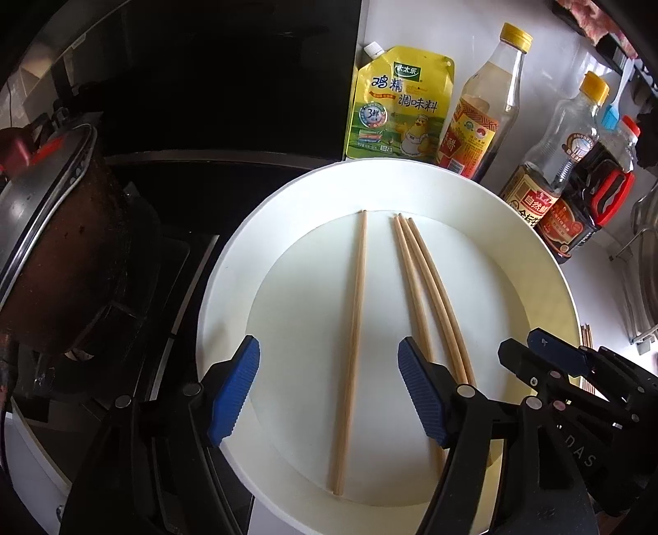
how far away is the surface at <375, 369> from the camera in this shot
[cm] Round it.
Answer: 17 centimeters or so.
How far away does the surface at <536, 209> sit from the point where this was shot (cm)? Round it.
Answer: 22 centimeters.
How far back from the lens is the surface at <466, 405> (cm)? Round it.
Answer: About 7 centimeters from the camera.
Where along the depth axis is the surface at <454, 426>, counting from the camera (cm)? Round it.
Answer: Its depth is about 6 centimeters.
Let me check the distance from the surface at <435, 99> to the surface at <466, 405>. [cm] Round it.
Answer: Straight line: 34 centimeters.
